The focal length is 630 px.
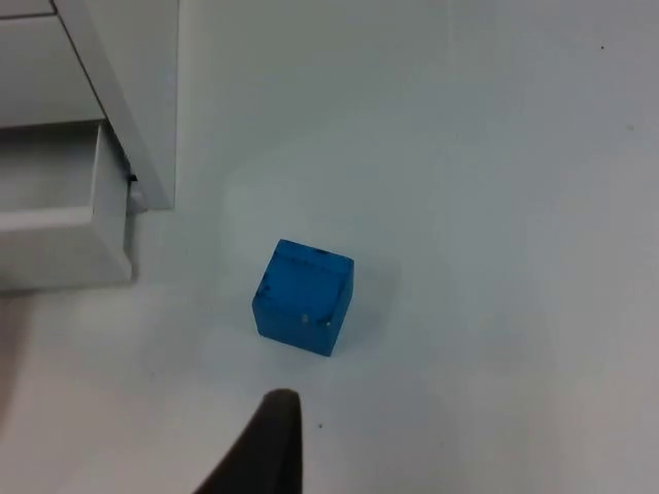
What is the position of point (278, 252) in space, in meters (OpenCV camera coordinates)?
(-0.031, -0.008, 0.393)

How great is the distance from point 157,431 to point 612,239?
33.6 cm

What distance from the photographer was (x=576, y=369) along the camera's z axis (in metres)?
0.40

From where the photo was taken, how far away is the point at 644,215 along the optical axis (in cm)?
46.2

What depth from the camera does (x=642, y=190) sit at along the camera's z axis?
0.47 meters

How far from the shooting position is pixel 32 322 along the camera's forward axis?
425 millimetres

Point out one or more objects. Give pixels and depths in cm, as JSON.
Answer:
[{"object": "blue block", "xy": [305, 296], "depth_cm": 37.5}, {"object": "table", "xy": [495, 154], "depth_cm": 49.5}]

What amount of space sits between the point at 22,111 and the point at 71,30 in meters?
0.07

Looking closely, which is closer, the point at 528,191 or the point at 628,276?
the point at 628,276

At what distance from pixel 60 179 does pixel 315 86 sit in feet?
0.73

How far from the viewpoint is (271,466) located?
0.09 m

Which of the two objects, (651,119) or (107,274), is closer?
(107,274)

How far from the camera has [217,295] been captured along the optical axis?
1.424 feet

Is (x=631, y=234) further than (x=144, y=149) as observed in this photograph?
Yes

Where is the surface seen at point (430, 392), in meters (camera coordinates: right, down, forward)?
(0.065, 0.080, 0.395)

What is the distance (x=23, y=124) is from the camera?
15.05 inches

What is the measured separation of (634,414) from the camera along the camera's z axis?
0.39 m

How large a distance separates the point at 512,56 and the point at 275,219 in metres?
0.26
